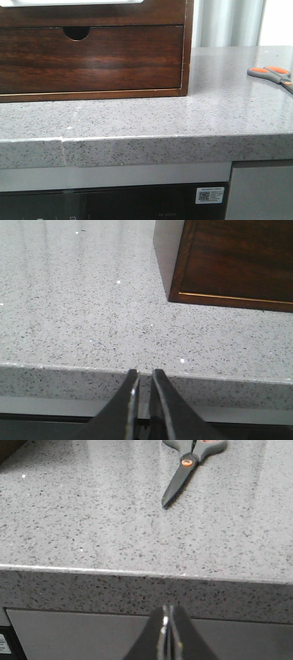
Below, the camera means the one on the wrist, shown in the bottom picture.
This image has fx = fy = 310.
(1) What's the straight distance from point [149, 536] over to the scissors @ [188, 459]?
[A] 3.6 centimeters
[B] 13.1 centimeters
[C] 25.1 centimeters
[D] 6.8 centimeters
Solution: [B]
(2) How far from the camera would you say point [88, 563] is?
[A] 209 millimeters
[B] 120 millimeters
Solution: [A]
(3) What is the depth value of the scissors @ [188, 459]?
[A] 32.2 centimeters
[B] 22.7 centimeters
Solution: [A]
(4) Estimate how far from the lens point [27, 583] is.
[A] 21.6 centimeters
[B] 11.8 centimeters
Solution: [A]
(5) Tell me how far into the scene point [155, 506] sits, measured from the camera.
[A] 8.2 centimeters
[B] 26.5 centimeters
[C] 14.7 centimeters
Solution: [B]
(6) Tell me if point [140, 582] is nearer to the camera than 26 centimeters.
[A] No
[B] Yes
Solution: [B]
